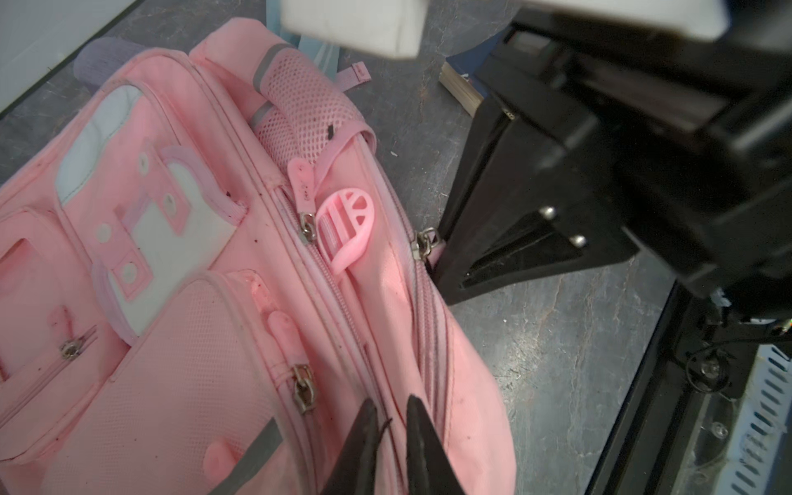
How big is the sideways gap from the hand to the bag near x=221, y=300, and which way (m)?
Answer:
My estimate is 0.084 m to the left.
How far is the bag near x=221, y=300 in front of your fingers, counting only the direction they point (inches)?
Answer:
2.0 in from the fingertips.
